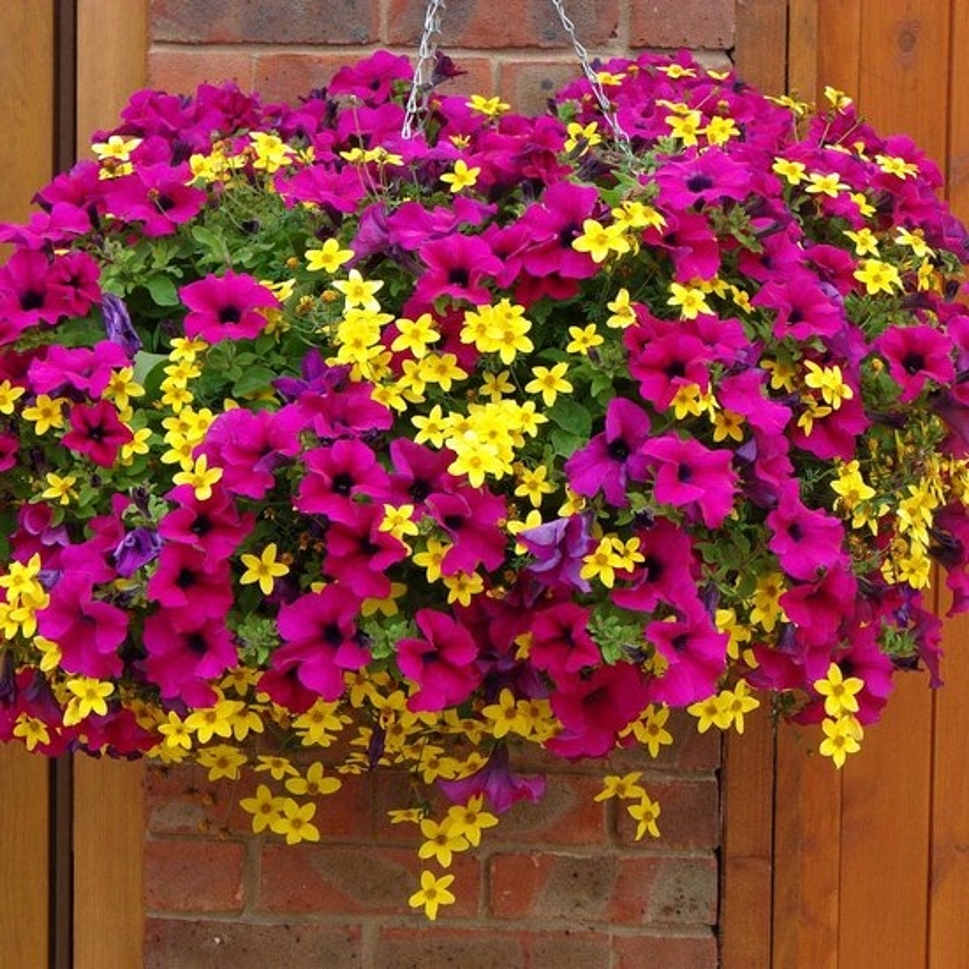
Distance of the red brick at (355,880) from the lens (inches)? I'd estimate 85.9in.
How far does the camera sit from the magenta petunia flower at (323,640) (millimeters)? Looks like 1583mm.
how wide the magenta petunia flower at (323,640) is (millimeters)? Roughly 76mm.
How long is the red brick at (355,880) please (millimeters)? That's around 215mm.
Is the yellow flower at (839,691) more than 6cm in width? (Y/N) N
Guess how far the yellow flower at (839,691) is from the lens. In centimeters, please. Depth: 167.0cm.
